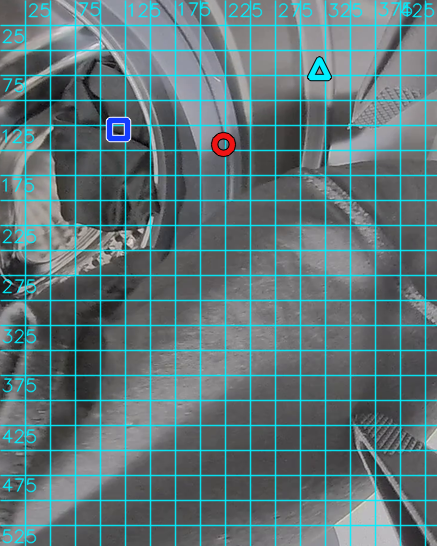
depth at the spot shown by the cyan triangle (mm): 155
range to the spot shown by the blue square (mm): 255
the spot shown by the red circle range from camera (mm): 156
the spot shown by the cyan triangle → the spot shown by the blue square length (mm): 179
